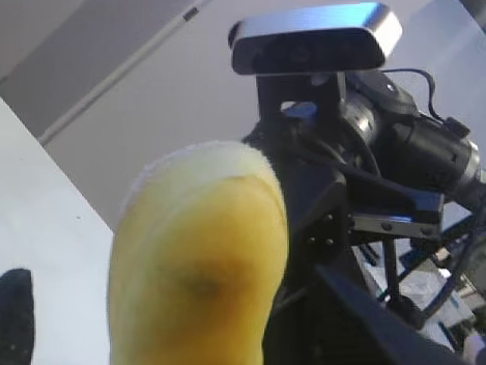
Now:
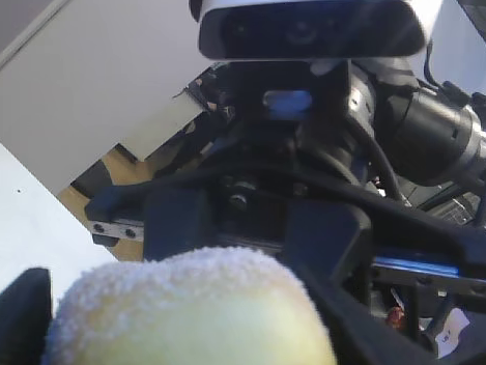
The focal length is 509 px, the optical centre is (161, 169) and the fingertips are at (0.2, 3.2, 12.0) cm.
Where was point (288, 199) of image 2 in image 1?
[290, 166]
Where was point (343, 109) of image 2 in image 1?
[337, 112]
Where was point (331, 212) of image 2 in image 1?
[317, 171]
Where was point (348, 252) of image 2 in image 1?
[325, 193]
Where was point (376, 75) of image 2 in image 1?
[379, 103]
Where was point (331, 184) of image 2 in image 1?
[326, 158]
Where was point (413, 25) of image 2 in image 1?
[375, 48]
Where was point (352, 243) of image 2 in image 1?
[329, 188]
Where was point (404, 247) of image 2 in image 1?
[376, 206]
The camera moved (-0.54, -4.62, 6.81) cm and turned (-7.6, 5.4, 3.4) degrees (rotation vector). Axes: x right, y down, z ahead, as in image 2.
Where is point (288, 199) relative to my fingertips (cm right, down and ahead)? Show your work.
Same point in image 1: (290, 166)
Lens distortion: small
With the camera's turn undone = (290, 166) rotated by (7.6, -5.4, -3.4) degrees = (239, 93)
Disparity in y = 93 − 199 = -106 px
Pixels from centre = 93 − 169 = -76 px
Depth = (focal length × move down − pixels from centre × move ahead) / disparity = (509 × (-4.62) − (-76) × 6.81) / (-106) = (-2351.58 − (-517.56)) / (-106) = -1834.02 / (-106) = 17.3 cm
Right of the camera = (x − centre x) × depth / focal length = (288 − 161) × 17.3 / 509 = 4.3 cm
Down from the camera = (y − centre y) × depth / focal length = (199 − 169) × 17.3 / 509 = 1.0 cm
Offset = (right, down, depth) − fingertips = (4.3, 1.0, 17.3) − (0.2, 3.2, 12.0) = (4.1, -2.2, 5.3) cm
Would the fingertips close on that exact spot? no
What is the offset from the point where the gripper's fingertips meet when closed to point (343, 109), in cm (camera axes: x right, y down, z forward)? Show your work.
Same point in image 1: (337, 112)
Lens distortion: small
With the camera's turn undone = (337, 112) rotated by (7.6, -5.4, -3.4) degrees = (283, 36)
Disparity in y = 36 − 109 = -73 px
Pixels from centre = 36 − 169 = -133 px
Depth = (focal length × move down − pixels from centre × move ahead) / disparity = (509 × (-4.62) − (-133) × 6.81) / (-73) = (-2351.58 − (-905.73)) / (-73) = -1445.85 / (-73) = 19.8 cm
Right of the camera = (x − centre x) × depth / focal length = (343 − 161) × 19.8 / 509 = 7.1 cm
Down from the camera = (y − centre y) × depth / focal length = (109 − 169) × 19.8 / 509 = -2.3 cm
Offset = (right, down, depth) − fingertips = (7.1, -2.3, 19.8) − (0.2, 3.2, 12.0) = (6.9, -5.5, 7.8) cm
Would the fingertips close on that exact spot? no
